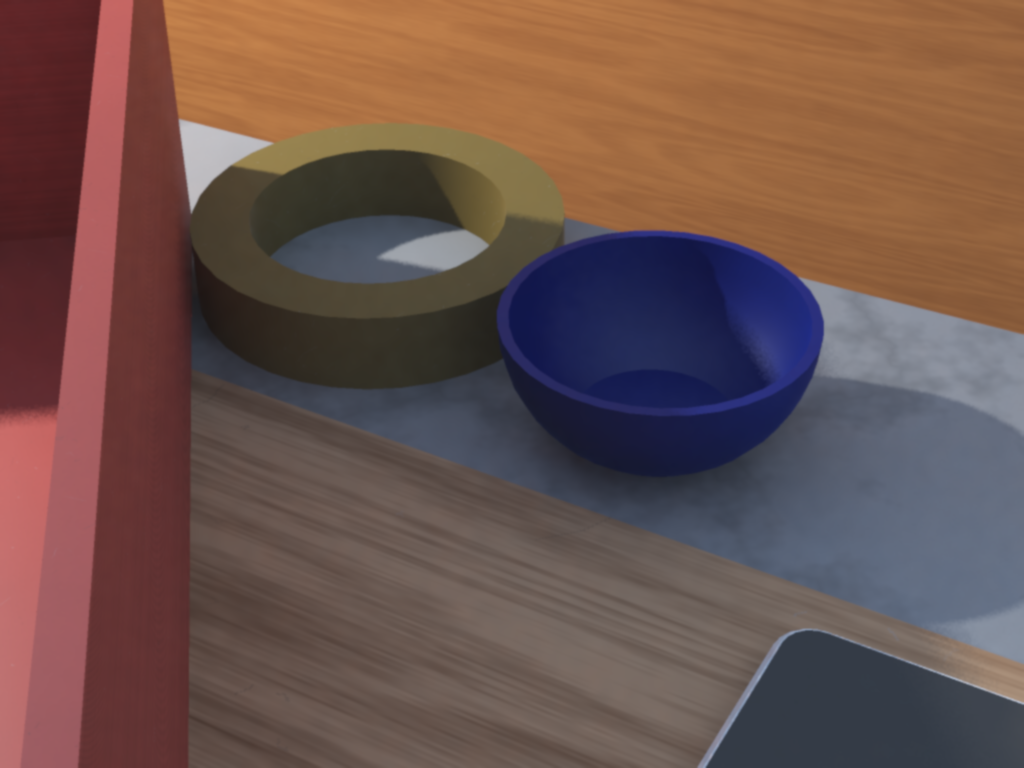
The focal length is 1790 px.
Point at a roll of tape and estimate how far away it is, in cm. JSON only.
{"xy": [369, 317], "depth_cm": 48.5}
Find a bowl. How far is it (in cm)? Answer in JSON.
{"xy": [659, 348], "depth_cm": 50.0}
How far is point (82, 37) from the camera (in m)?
0.520
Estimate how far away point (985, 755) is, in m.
0.379
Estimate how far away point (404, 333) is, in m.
0.488
